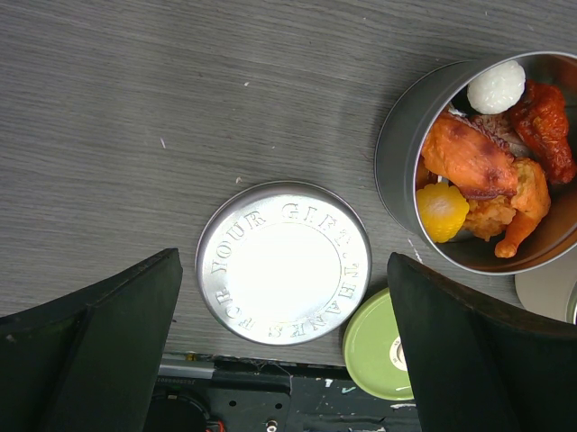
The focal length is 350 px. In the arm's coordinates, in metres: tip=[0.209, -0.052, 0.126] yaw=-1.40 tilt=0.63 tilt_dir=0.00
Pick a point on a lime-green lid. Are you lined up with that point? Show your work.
Lime-green lid: at (375, 364)
Going straight down, the gripper lands at: (267, 204)
Gap right in the image ≈ 0.091 m
Gap up in the image ≈ -0.143 m
Image right, in the arm's axes = (cos(yaw), sin(yaw)) = (cos(-1.40), sin(-1.40)) = (0.170, -0.985)
Image up, in the arm's axes = (-sin(yaw), cos(yaw)) = (0.985, 0.170)
Move = gap right × image right + gap up × image up = 0.091 × (0.170, -0.985) + (-0.143) × (0.985, 0.170) = (-0.125, -0.114) m
Goal = tip + move = (0.209, -0.052) + (-0.125, -0.114) = (0.084, -0.166) m
Distance to move = √((-0.125)² + (-0.114)²) = 0.169 m
Lined up (within 0.02 m)? 0.169 ≥ 0.02, so no
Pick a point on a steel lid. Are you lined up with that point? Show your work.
Steel lid: at (283, 252)
Going straight down, the gripper lands at: (267, 204)
Gap right in the image ≈ 0.011 m
Gap up in the image ≈ -0.036 m
Image right, in the arm's axes = (cos(yaw), sin(yaw)) = (cos(-1.40), sin(-1.40)) = (0.170, -0.985)
Image up, in the arm's axes = (-sin(yaw), cos(yaw)) = (0.985, 0.170)
Move = gap right × image right + gap up × image up = 0.011 × (0.170, -0.985) + (-0.036) × (0.985, 0.170) = (-0.034, -0.017) m
Goal = tip + move = (0.209, -0.052) + (-0.034, -0.017) = (0.175, -0.069) m
Distance to move = √((-0.034)² + (-0.017)²) = 0.038 m
Lined up (within 0.02 m)? 0.038 ≥ 0.02, so no
